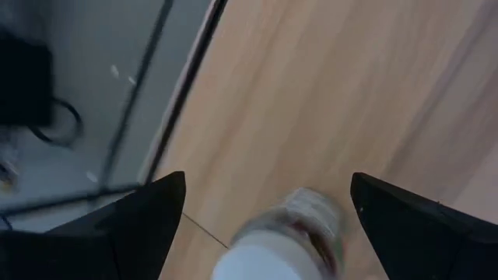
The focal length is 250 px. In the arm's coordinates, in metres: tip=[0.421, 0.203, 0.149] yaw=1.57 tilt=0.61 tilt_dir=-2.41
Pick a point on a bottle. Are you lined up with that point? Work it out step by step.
Bottle: at (268, 245)
Where the gripper would land if lowered vertically: (319, 176)
Gap right in the picture ≈ -0.006 m
Gap up in the picture ≈ -0.028 m
Picture right, in the arm's axes = (cos(yaw), sin(yaw)) = (cos(1.57), sin(1.57)) = (0.001, 1.000)
Picture up, in the arm's axes = (-sin(yaw), cos(yaw)) = (-1.000, 0.001)
Move = gap right · picture right + gap up · picture up = -0.006 · (0.001, 1.000) + (-0.028) · (-1.000, 0.001) = (0.028, -0.006) m
Target = tip + move = (0.421, 0.203) + (0.028, -0.006) = (0.449, 0.197) m
Length of the move = √(0.028² + (-0.006)²) = 0.029 m
Lined up (within 0.02 m)? 0.029 ≥ 0.02, so no
